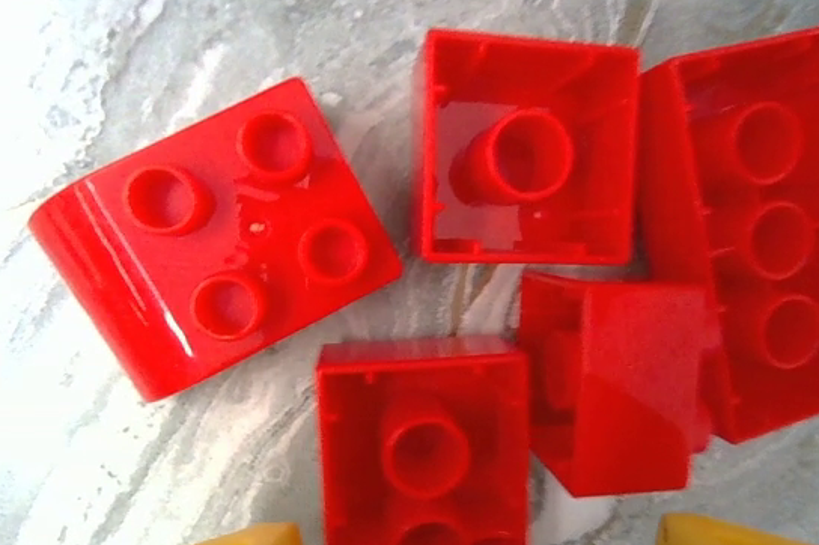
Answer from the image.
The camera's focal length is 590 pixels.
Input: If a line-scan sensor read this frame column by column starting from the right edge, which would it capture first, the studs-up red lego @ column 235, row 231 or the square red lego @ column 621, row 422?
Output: The square red lego.
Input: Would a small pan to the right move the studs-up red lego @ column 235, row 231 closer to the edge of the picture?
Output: Yes.
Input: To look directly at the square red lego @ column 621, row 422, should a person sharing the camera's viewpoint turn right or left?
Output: Right.
